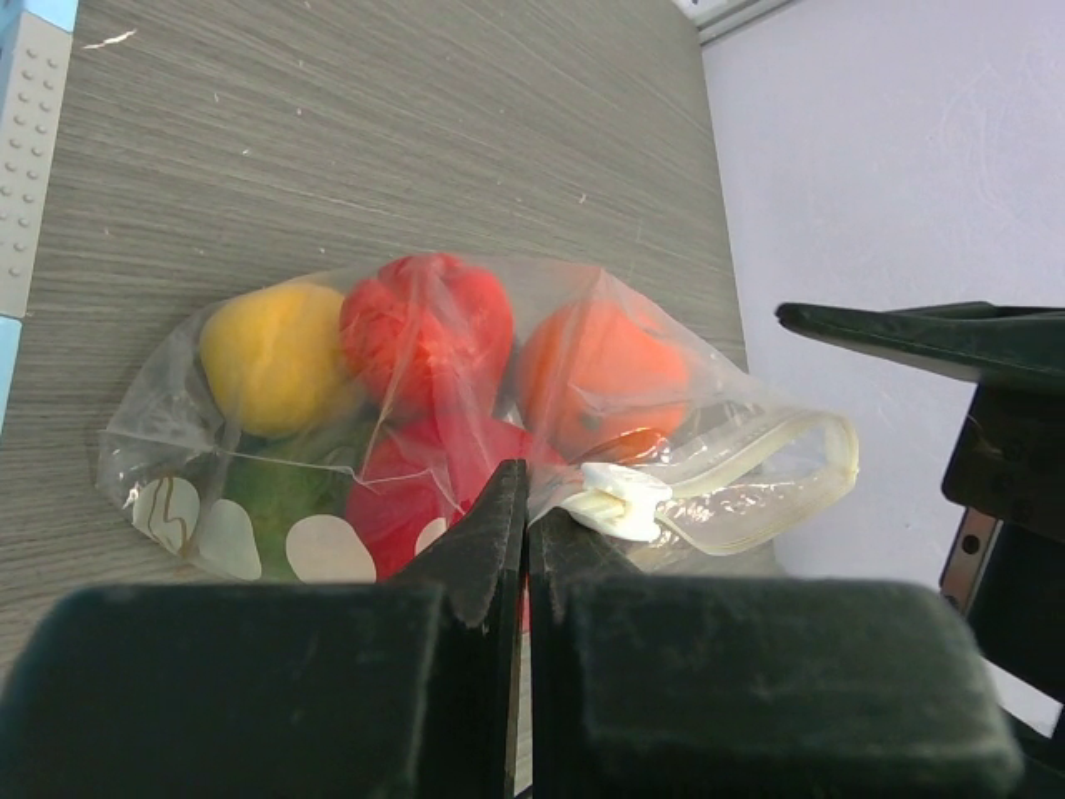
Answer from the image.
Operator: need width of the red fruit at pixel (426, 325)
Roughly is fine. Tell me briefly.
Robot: Best guess: 6 cm.
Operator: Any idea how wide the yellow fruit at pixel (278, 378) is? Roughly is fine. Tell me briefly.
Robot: 5 cm wide.
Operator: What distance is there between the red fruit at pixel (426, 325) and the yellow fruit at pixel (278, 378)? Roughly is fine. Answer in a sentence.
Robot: The distance is about 6 cm.
